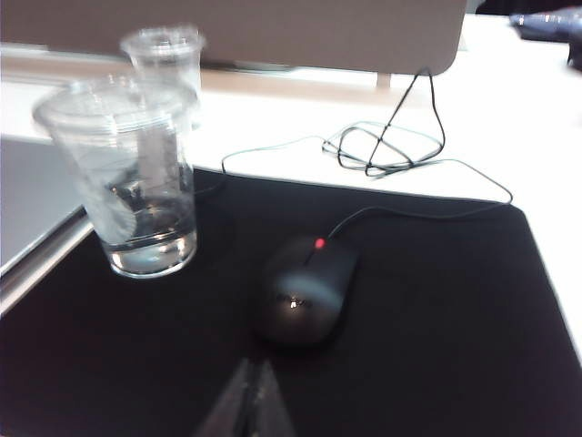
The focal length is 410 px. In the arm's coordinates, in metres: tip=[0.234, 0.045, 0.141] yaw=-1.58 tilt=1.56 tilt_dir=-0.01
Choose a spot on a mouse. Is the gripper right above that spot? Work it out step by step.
Mouse: pixel (297, 302)
Where the gripper would land: below the picture
Offset right in the picture ≈ 0.009 m
Offset up in the picture ≈ 0.122 m
Picture right, in the arm's axes = (cos(yaw), sin(yaw)) = (cos(-1.58), sin(-1.58)) = (-0.009, -1.000)
Picture up, in the arm's axes = (-sin(yaw), cos(yaw)) = (1.000, -0.009)
Move = offset right × picture right + offset up × picture up = 0.009 × (-0.009, -1.000) + 0.122 × (1.000, -0.009) = (0.122, -0.010) m
Target = tip + move = (0.234, 0.045) + (0.122, -0.010) = (0.356, 0.035) m
Length of the move = √(0.122² + (-0.010)²) = 0.122 m
Lined up (within 0.02 m)? 0.122 ≥ 0.02, so no
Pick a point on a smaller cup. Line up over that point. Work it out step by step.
Smaller cup: pixel (166, 52)
Where the gripper would land: below the picture
Offset right in the picture ≈ -0.141 m
Offset up in the picture ≈ 0.410 m
Picture right, in the arm's axes = (cos(yaw), sin(yaw)) = (cos(-1.58), sin(-1.58)) = (-0.009, -1.000)
Picture up, in the arm's axes = (-sin(yaw), cos(yaw)) = (1.000, -0.009)
Move = offset right × picture right + offset up × picture up = -0.141 × (-0.009, -1.000) + 0.410 × (1.000, -0.009) = (0.411, 0.137) m
Target = tip + move = (0.234, 0.045) + (0.411, 0.137) = (0.645, 0.182) m
Length of the move = √(0.411² + 0.137²) = 0.433 m
Already lined up (within 0.02 m)? 0.433 ≥ 0.02, so no
